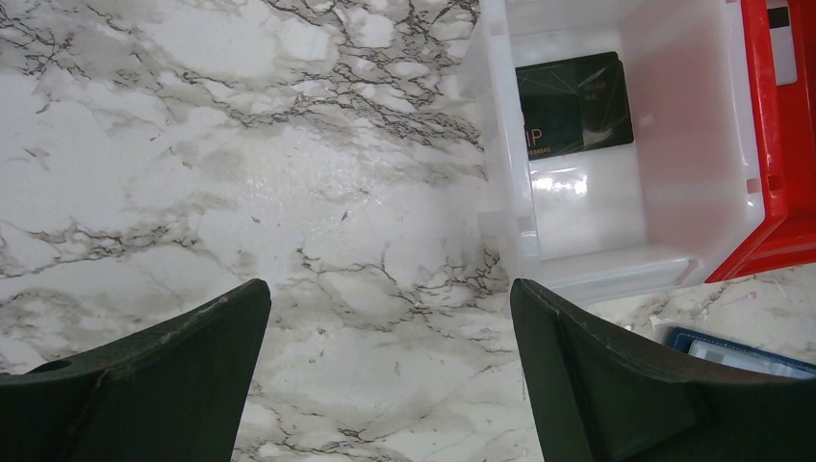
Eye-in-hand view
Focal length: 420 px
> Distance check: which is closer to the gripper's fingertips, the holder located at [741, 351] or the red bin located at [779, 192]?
the red bin
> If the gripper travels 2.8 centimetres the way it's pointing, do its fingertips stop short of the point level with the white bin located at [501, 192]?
yes
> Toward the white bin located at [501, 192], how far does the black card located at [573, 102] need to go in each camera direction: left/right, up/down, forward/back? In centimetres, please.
5.9 centimetres left, 6.4 centimetres down and 5.9 centimetres back
